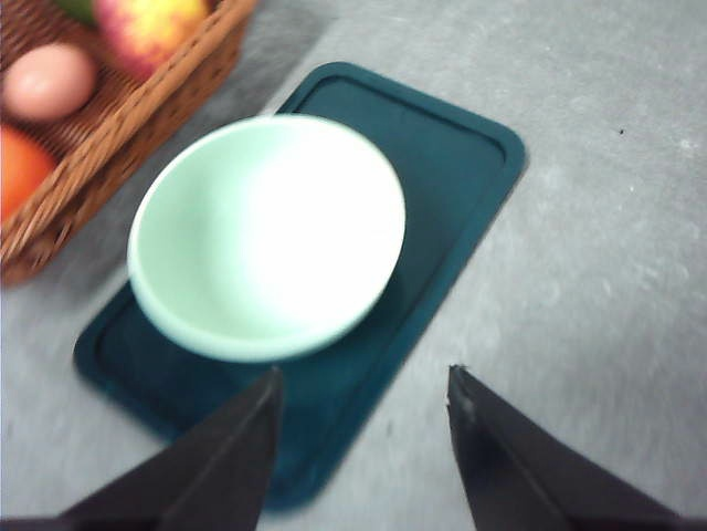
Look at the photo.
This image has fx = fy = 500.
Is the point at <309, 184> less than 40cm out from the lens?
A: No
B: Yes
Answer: B
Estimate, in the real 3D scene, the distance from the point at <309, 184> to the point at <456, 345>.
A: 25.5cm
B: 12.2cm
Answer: B
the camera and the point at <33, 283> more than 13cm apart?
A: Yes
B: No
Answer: A
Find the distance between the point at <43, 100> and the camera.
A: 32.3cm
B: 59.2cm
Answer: A
